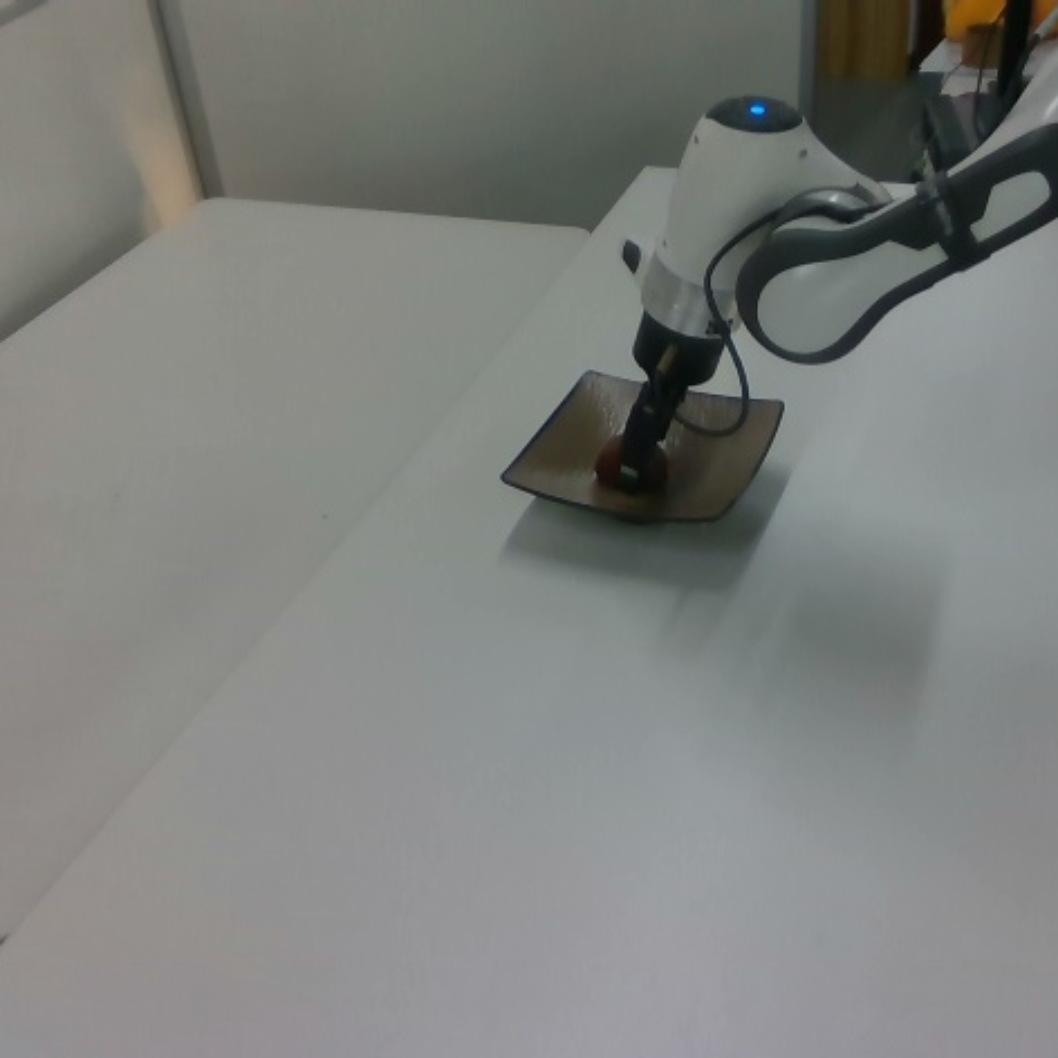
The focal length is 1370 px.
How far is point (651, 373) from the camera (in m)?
1.143
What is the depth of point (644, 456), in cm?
115.1
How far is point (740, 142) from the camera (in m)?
0.997
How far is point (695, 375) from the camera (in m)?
1.140
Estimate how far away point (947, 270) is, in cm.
93.3
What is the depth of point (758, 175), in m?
1.009
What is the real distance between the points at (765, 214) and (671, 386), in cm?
17.3
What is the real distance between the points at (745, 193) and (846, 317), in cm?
13.3
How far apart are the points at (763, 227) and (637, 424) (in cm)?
19.4
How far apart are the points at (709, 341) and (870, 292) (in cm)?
19.9
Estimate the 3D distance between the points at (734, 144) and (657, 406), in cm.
24.1
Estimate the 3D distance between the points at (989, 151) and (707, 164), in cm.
21.0
